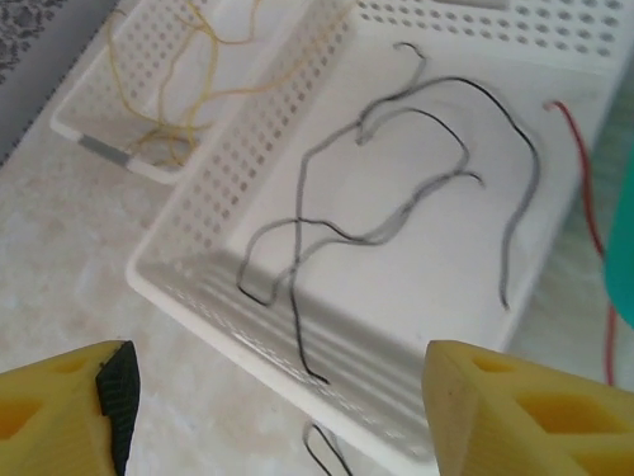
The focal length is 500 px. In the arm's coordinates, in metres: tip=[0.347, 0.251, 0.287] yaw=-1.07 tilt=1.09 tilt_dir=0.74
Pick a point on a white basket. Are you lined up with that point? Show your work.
White basket: pixel (543, 37)
Where the gripper would land if lowered vertically: (456, 461)
Gap right in the image ≈ 0.127 m
Gap up in the image ≈ 0.285 m
Image right, in the arm's axes = (cos(yaw), sin(yaw)) = (cos(-1.07), sin(-1.07)) = (0.480, -0.877)
Image up, in the arm's axes = (-sin(yaw), cos(yaw)) = (0.877, 0.480)
Move = gap right × image right + gap up × image up = 0.127 × (0.480, -0.877) + 0.285 × (0.877, 0.480) = (0.311, 0.025) m
Goal = tip + move = (0.347, 0.251) + (0.311, 0.025) = (0.658, 0.276) m
Distance to move = √(0.311² + 0.025²) = 0.312 m
Lined up (within 0.02 m)? 0.312 ≥ 0.02, so no
